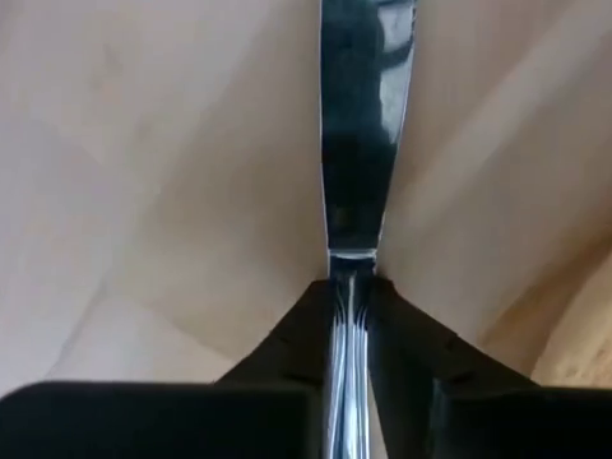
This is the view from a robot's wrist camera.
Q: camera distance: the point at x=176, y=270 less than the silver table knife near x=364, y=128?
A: no
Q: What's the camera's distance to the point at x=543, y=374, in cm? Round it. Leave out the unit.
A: 10
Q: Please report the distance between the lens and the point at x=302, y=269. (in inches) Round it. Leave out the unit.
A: 4
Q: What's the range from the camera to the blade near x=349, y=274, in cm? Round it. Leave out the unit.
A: 10
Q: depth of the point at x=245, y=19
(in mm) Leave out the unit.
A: 81
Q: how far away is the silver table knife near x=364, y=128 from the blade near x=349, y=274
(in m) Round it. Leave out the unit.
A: 0.03
